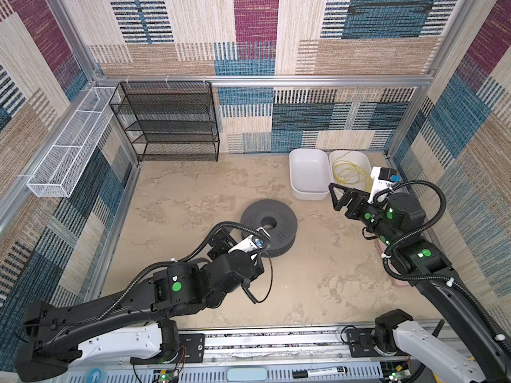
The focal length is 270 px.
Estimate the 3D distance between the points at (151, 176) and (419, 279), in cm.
102.4
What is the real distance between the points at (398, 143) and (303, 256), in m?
0.717
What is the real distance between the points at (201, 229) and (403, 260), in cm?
67.7
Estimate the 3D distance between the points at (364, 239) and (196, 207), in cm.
64.0
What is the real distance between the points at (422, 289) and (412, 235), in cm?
10.5
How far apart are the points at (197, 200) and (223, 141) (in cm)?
31.1
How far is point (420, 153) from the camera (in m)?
1.067
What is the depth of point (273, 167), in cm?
119.2
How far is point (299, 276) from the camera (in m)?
0.877
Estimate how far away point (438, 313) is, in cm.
49.2
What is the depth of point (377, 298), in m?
0.830
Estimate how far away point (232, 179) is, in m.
1.153
